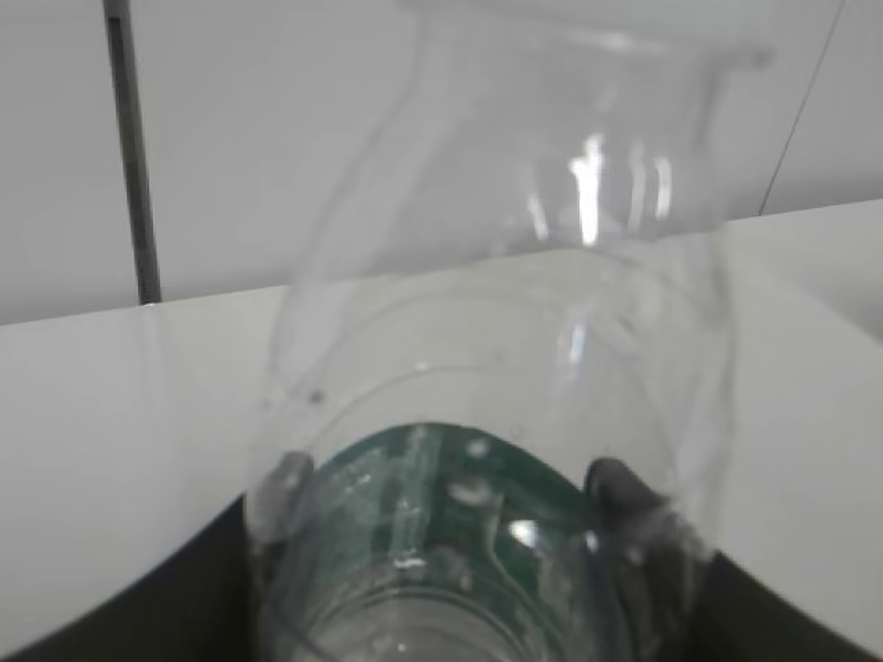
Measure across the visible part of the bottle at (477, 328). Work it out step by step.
Real size ≈ 19.9 cm
Edges: (281, 316), (731, 345)
Size in pixels = √((731 − 281)² + (345 − 316)²) = 451 px
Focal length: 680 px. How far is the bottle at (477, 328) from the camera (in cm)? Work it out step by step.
Depth = focal length × real size ÷ size in pixels = 680 × 19.9 ÷ 451 = 30.0 cm
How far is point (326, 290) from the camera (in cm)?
30.3
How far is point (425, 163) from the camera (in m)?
0.318
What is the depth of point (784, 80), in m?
0.422
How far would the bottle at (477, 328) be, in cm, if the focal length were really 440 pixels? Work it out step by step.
Depth = focal length × real size ÷ size in pixels = 440 × 19.9 ÷ 451 = 19.4 cm
